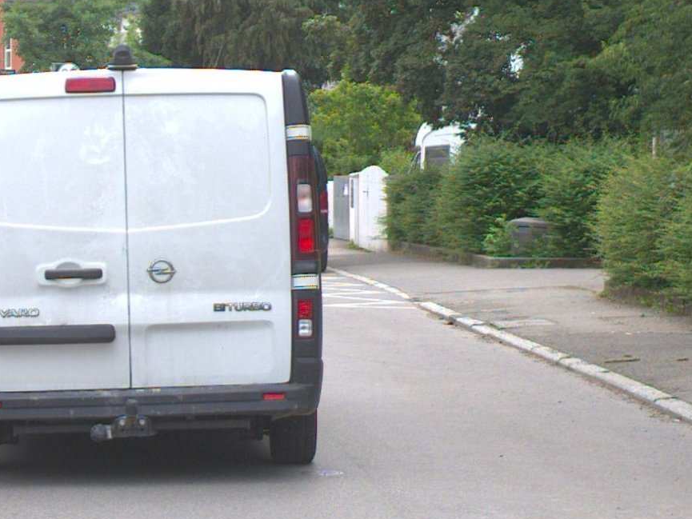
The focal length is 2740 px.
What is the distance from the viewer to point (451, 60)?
139 feet

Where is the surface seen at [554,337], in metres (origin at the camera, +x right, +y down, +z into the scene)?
(1.86, 0.70, 24.63)

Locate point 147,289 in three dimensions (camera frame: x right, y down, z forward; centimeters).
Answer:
(-90, 14, 1234)

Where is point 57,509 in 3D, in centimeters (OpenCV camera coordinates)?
(-126, 108, 1194)

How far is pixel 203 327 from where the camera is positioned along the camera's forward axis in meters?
12.4

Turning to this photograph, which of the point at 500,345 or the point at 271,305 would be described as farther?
the point at 500,345

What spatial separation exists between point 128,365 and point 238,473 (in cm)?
137

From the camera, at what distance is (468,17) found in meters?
43.5

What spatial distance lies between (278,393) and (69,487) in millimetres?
1134

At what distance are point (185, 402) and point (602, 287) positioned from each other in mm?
20706

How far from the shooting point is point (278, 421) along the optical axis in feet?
40.3

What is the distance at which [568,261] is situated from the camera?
3801cm

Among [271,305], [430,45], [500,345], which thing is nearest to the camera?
[271,305]

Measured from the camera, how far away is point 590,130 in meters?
40.3

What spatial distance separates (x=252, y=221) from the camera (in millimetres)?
12388

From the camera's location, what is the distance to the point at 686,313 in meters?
27.2

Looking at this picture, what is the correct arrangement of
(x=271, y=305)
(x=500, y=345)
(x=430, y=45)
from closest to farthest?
1. (x=271, y=305)
2. (x=500, y=345)
3. (x=430, y=45)

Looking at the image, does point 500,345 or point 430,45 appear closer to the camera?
point 500,345

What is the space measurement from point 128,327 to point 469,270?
2529cm

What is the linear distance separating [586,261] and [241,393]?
2586cm

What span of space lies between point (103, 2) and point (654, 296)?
42258 mm

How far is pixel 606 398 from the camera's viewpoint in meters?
18.5
